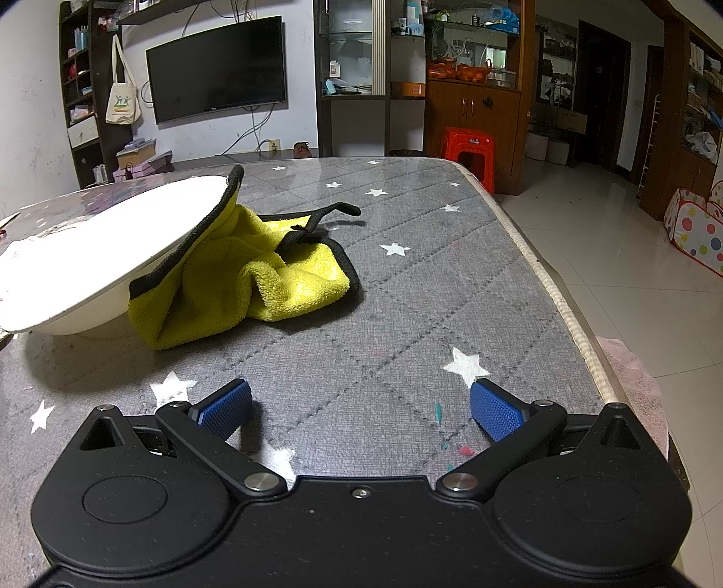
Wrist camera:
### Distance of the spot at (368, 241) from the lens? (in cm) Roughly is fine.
23

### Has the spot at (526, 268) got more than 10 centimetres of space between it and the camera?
Yep

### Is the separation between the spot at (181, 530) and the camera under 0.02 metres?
Nope

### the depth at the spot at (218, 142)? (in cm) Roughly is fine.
211

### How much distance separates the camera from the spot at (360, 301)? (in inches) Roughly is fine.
7

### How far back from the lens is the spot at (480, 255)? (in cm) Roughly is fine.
21

